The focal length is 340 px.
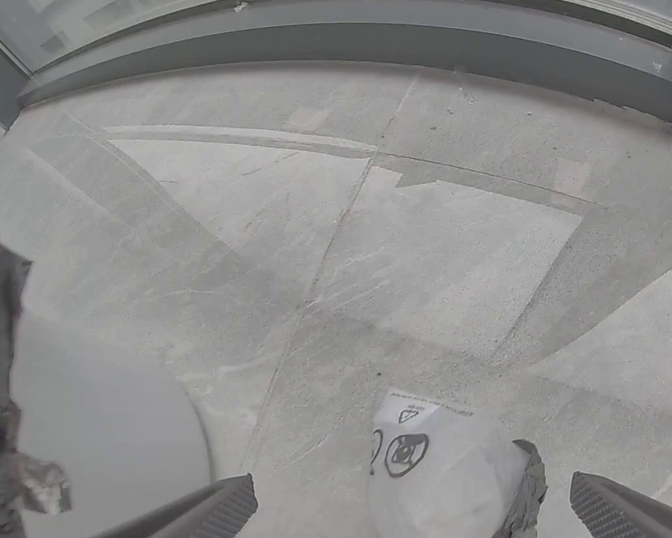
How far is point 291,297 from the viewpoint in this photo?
0.816 feet

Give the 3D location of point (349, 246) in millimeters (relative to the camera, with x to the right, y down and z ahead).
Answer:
(9, -17, 251)

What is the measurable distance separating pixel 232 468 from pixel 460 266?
211mm

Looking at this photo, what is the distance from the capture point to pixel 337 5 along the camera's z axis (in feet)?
1.070

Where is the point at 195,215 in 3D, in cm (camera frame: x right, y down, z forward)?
(-13.2, -5.1, 31.5)

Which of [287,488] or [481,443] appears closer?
[481,443]

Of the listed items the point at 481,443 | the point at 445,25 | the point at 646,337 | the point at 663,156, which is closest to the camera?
the point at 481,443

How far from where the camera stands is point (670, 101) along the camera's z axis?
7.59 inches

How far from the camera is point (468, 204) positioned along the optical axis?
0.236 meters

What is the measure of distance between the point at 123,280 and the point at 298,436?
236mm

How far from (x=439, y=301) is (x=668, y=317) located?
16.4 cm

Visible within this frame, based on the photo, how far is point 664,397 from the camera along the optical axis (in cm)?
13.9

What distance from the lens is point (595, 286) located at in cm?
18.3

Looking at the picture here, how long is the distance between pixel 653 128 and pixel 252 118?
0.394 m

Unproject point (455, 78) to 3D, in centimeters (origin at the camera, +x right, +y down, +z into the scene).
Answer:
(10.7, -18.7, 29.3)

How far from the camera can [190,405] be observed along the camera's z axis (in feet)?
0.775

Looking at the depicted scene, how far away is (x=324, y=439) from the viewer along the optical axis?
20.0 cm

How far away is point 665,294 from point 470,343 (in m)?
0.149

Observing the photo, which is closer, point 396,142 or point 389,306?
point 389,306

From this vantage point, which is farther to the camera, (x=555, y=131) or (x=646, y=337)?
(x=555, y=131)

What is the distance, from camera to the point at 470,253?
221 millimetres

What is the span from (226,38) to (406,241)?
1.167 ft

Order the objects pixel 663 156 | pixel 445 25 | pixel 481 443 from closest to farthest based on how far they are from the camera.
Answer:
1. pixel 481 443
2. pixel 663 156
3. pixel 445 25
